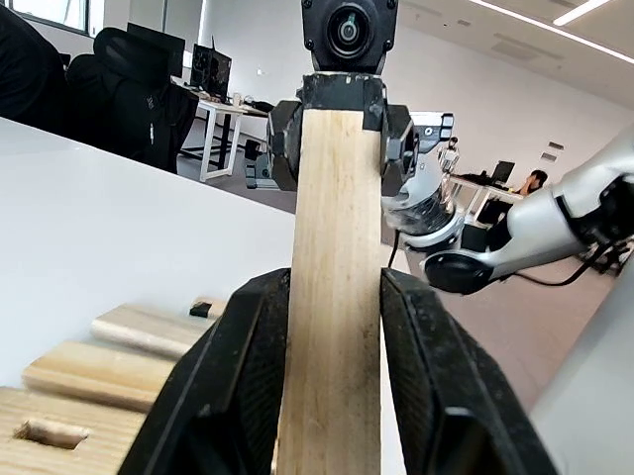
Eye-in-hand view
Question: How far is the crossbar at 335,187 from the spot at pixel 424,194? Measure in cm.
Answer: About 20.7cm.

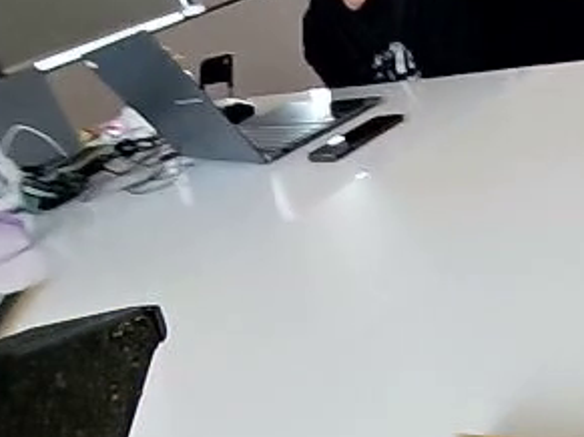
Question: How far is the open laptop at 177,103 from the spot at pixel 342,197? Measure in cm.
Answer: About 38.6cm.

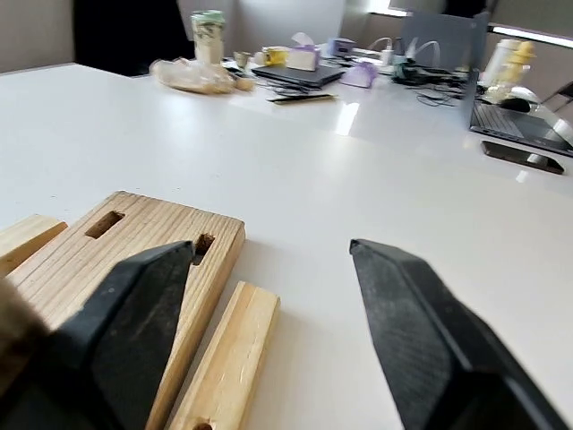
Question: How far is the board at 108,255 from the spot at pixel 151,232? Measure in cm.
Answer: About 3.2cm.

